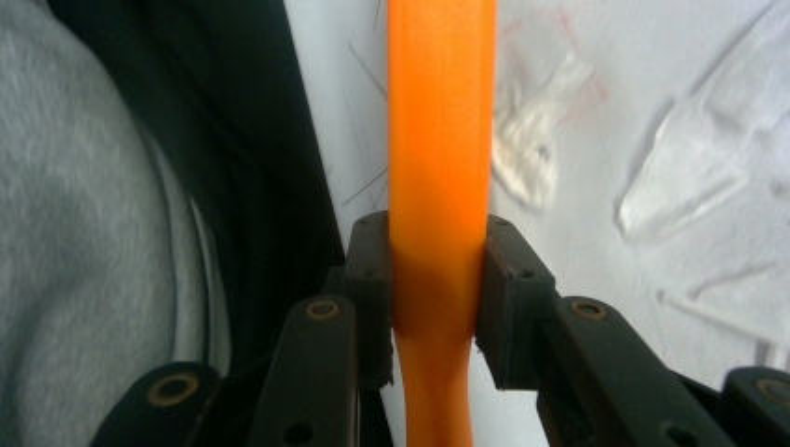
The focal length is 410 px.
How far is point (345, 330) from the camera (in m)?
0.07
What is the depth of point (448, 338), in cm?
9.2
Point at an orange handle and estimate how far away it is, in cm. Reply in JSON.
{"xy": [440, 28], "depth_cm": 7.8}
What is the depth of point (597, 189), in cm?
15.4
